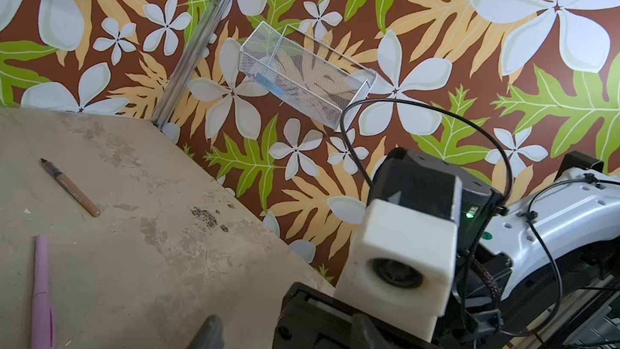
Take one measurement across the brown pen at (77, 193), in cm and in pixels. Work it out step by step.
Real size ~ 12.2 cm
Endpoints: (41, 158), (99, 215)
Size in the image = sqrt((99 - 41)**2 + (215 - 158)**2) = 81 px
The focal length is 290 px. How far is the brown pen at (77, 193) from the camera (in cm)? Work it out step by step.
Depth = focal length * real size / size in the image = 290 * 12.2 / 81 = 43.7 cm
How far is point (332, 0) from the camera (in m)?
0.690
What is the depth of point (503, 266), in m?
0.253
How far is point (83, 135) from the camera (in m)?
0.548
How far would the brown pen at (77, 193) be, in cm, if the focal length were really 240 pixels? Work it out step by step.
Depth = focal length * real size / size in the image = 240 * 12.2 / 81 = 36.1 cm
